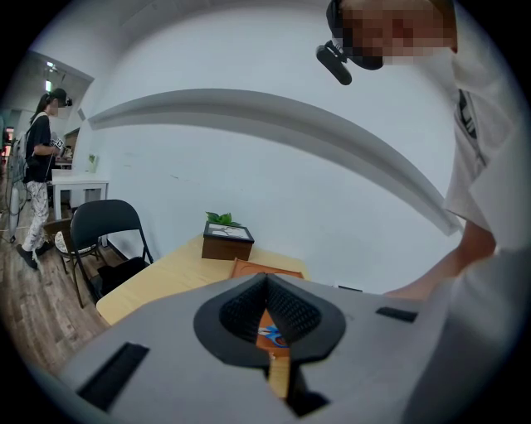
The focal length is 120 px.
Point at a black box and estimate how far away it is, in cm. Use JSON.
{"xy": [227, 241], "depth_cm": 48.5}
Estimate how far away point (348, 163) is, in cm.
60.2
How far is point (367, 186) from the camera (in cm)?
60.9
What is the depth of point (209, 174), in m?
0.68
